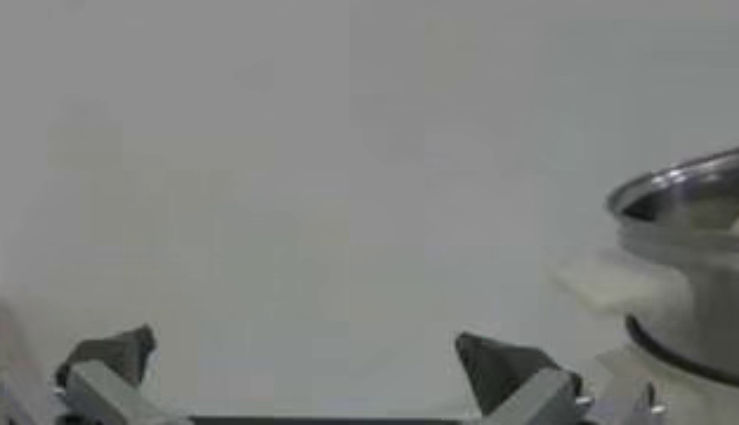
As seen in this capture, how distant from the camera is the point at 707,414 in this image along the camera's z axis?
39.6 centimetres

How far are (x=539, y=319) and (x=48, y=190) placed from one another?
487mm

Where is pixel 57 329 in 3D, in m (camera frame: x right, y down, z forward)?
(-0.311, 0.116, 0.752)

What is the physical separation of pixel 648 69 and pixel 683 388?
15.65 inches

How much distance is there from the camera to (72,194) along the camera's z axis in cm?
73.2

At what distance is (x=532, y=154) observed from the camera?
28.98 inches

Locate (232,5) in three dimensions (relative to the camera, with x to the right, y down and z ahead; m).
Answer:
(-0.129, -0.193, 0.707)

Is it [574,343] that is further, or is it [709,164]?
[574,343]

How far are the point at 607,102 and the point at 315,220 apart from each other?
289 millimetres

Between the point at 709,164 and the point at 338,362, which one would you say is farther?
the point at 338,362

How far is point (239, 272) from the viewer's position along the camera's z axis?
29.41 inches

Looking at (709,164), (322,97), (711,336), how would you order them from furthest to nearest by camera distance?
(322,97) → (709,164) → (711,336)

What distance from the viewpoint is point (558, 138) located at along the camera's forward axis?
0.734m

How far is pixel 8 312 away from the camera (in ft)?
2.454

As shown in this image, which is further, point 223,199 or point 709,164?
point 223,199

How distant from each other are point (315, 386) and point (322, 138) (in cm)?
24.1

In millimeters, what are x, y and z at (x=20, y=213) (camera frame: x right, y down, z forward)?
(-345, 2, 733)

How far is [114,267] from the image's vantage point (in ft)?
2.439

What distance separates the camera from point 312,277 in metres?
0.750

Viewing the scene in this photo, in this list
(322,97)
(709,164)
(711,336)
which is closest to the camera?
(711,336)

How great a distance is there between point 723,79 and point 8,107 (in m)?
0.668

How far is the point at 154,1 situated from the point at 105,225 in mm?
222

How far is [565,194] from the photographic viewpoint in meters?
0.743
